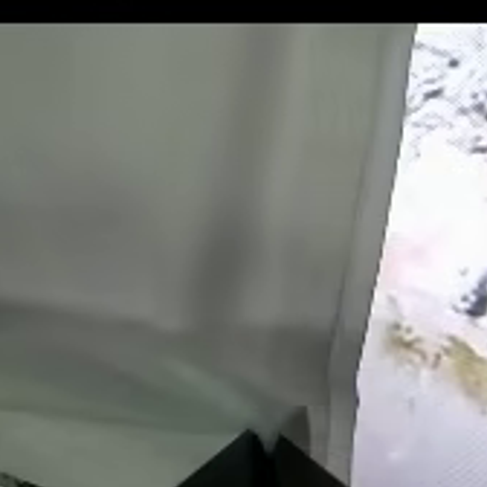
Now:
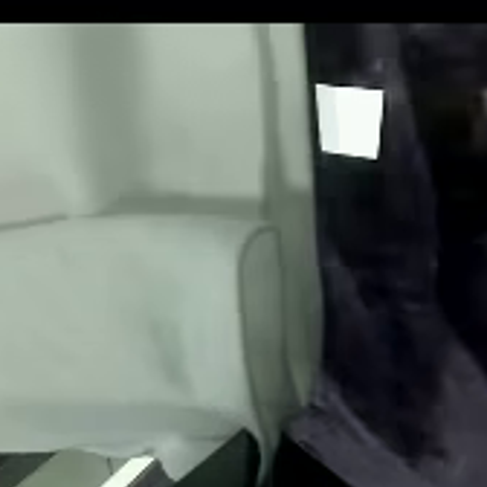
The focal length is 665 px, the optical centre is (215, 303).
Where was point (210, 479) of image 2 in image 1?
on the gripper
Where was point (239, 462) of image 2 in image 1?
on the gripper
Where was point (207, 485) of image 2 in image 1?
on the gripper
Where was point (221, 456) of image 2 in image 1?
on the gripper
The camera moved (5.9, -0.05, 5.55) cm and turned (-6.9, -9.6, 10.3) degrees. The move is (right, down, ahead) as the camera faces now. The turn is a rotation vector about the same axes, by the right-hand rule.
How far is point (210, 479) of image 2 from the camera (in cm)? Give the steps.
Same point in image 1: it moves with the camera, so can't triangulate
Depth: about 14.9 cm
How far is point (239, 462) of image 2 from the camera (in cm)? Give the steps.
Same point in image 1: it moves with the camera, so can't triangulate
Depth: about 16.3 cm
